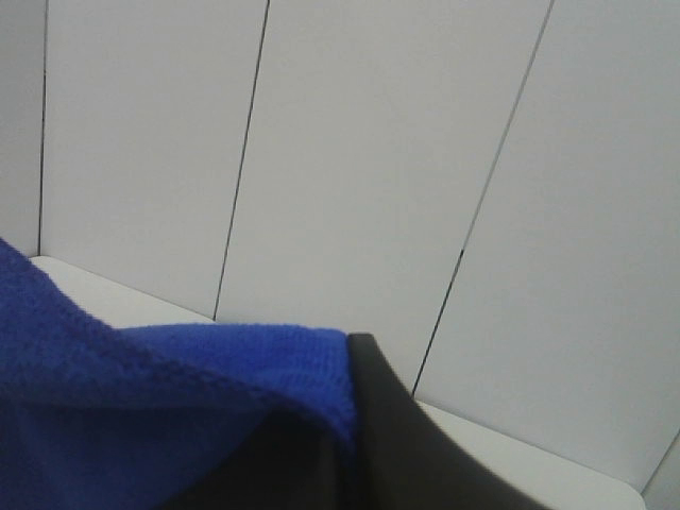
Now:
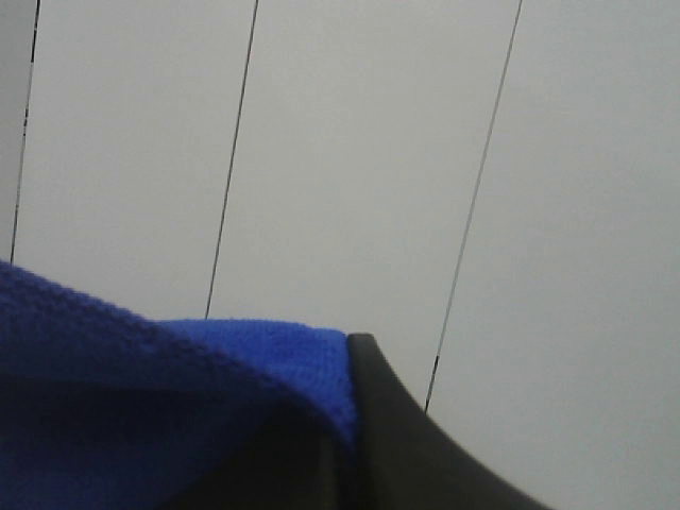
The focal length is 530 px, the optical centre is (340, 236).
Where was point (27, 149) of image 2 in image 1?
out of view
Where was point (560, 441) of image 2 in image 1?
[581, 322]
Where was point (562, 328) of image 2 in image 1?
[602, 212]
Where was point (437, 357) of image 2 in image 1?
[466, 235]
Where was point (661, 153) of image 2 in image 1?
out of view
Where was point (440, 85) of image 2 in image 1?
out of view
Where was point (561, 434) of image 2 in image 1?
[583, 315]
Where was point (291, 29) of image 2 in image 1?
out of view
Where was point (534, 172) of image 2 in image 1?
[600, 38]
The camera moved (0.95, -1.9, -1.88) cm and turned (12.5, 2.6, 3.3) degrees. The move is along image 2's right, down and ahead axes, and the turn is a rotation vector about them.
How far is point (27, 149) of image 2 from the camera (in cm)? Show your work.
In image 1: out of view, so can't triangulate
Depth by eye ~ 72.6 cm
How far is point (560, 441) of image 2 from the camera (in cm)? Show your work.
In image 1: (581, 322)
Lens distortion: small
Without the rotation = (581, 322) rotated by (-12.5, -2.6, -3.3) degrees = (574, 430)
Shift in x = 574 - 560 = 14 px
Pixels from centre = 574 - 340 = 234 px
Depth = (focal length * move right - pixels from centre * move ahead) / shift = (530 * 0.95 - 234 * (-1.88)) / 14 = (503.5 - (-439.92)) / 14 = 943.42 / 14 = 67.4 cm
